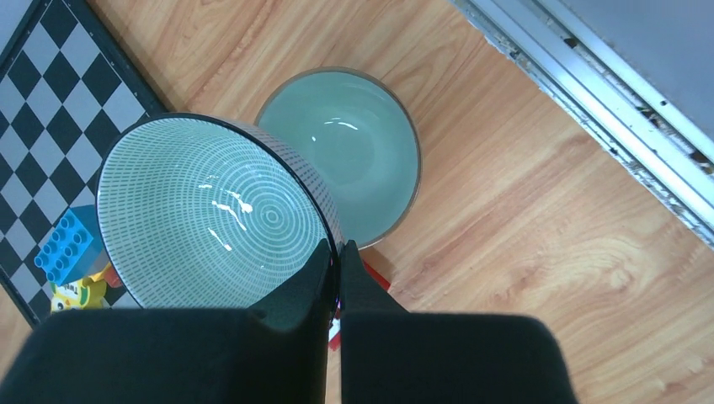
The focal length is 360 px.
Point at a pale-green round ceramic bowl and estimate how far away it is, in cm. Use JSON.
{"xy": [333, 113], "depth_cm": 23.1}
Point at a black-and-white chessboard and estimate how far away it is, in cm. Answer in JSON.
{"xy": [75, 93], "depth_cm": 34.4}
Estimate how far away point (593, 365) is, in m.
0.264
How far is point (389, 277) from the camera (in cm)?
30.1
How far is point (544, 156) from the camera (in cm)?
25.4
